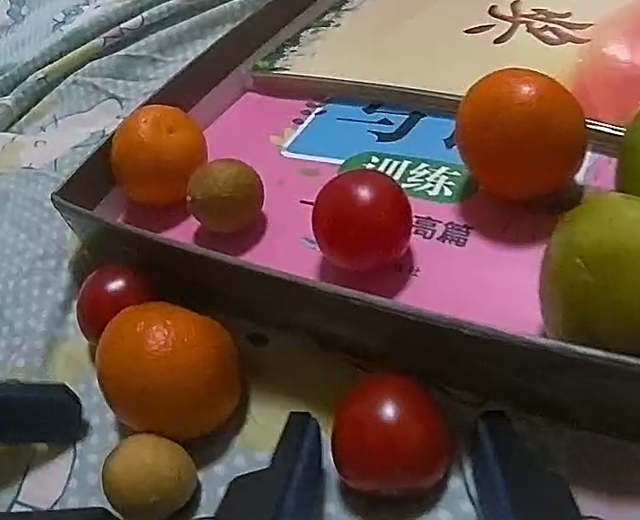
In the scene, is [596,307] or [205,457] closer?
[596,307]

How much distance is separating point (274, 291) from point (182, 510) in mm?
60

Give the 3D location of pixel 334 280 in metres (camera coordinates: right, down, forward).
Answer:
(0.004, 0.006, 0.164)

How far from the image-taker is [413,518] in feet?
0.369

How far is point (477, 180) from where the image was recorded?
0.161 m

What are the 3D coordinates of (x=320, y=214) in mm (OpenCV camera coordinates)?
(0, -13, 156)

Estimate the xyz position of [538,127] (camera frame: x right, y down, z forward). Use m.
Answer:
(0.060, -0.038, 0.143)

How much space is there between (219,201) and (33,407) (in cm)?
8.6

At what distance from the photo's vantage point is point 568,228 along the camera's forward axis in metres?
0.108

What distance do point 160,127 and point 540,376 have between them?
0.511 ft

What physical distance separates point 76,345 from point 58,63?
26.0cm

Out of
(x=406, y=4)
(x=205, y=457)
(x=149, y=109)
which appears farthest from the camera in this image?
(x=406, y=4)

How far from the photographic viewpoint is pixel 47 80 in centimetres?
33.9

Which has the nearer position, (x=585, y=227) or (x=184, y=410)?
(x=585, y=227)

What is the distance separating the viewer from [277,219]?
19.0cm

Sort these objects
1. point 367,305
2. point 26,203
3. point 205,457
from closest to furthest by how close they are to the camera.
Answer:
1. point 367,305
2. point 205,457
3. point 26,203

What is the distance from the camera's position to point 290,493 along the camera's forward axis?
93 millimetres

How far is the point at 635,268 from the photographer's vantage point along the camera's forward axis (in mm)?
90

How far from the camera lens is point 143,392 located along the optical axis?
0.130 m

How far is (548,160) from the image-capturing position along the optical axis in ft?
0.473

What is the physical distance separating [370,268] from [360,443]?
0.174 ft

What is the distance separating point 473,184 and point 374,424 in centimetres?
9.6

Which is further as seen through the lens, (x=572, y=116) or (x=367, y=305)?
(x=572, y=116)
